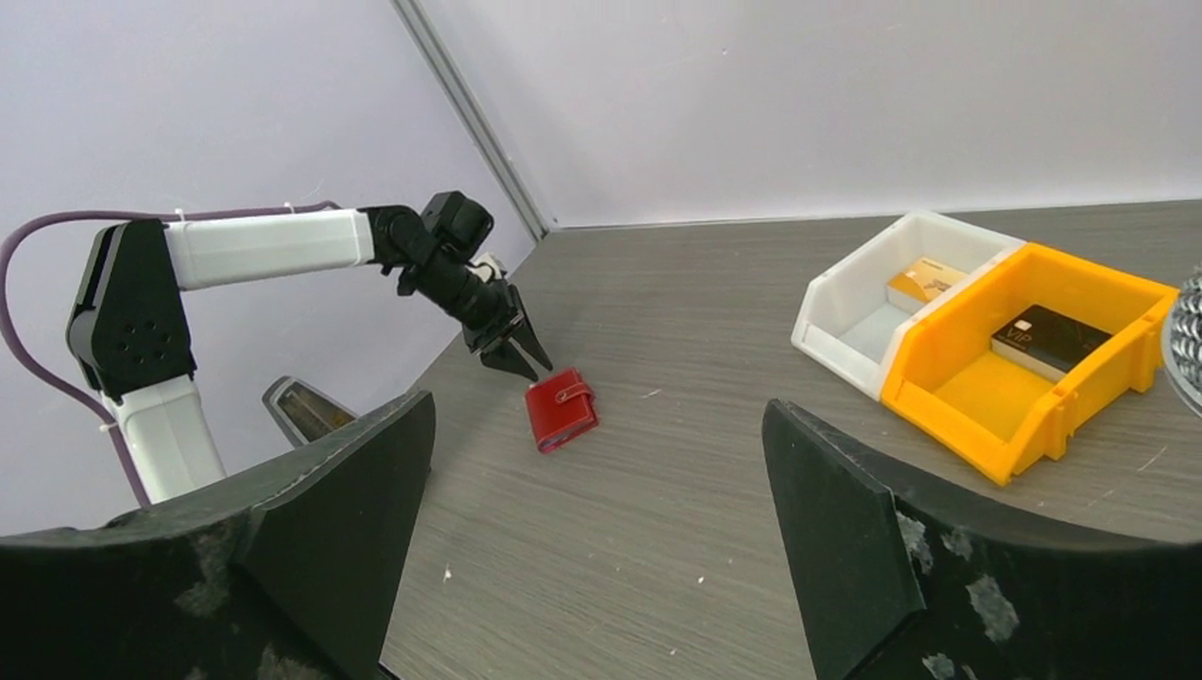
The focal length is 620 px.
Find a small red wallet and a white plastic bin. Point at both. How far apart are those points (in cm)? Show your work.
Small red wallet: at (557, 397), depth ≈ 74.2 cm
White plastic bin: at (854, 296), depth ≈ 62.2 cm
Offset across the image ≈ 33.0 cm
Depth offset = 74.2 - 62.2 = 12.0 cm
Straight-line distance = √(offset across the image² + depth offset²) = √(33.0² + 12.0²) = 35.1 cm
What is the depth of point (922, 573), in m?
0.07
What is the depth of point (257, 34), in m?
0.81
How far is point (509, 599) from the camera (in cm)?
58.1
